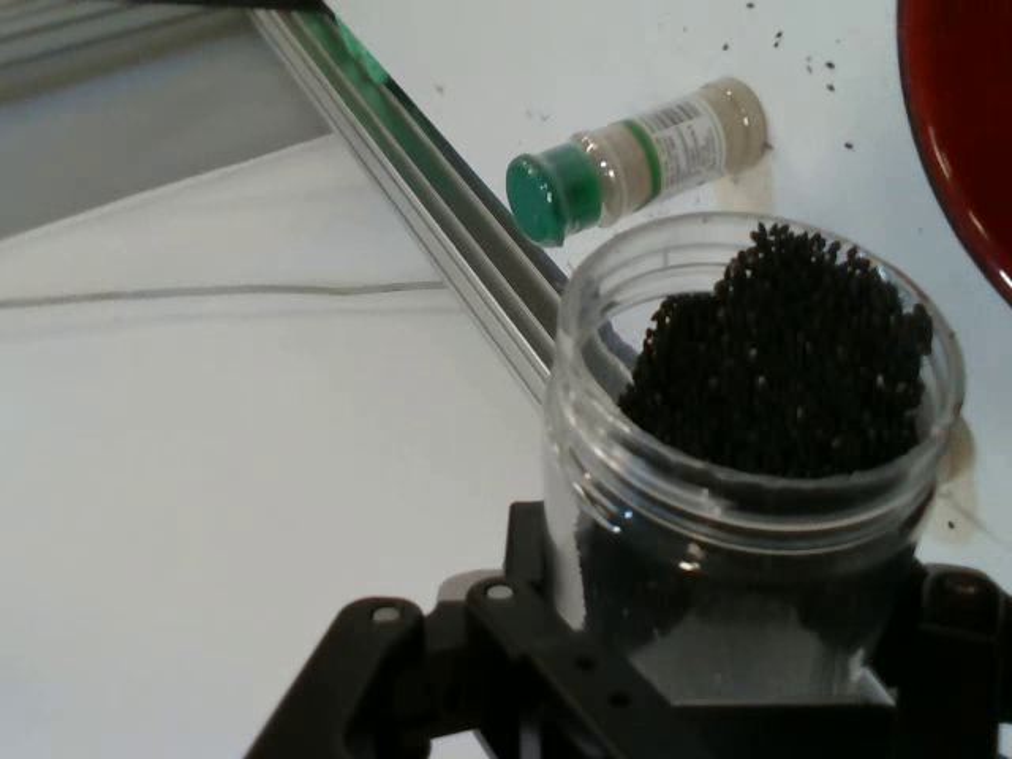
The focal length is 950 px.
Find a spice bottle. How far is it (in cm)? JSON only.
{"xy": [577, 185], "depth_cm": 35.9}
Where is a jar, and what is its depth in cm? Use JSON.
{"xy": [739, 585], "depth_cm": 13.7}
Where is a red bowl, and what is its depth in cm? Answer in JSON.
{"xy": [954, 40], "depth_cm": 23.6}
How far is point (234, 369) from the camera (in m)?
0.84
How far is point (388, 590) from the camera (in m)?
0.70
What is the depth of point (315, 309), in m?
0.89
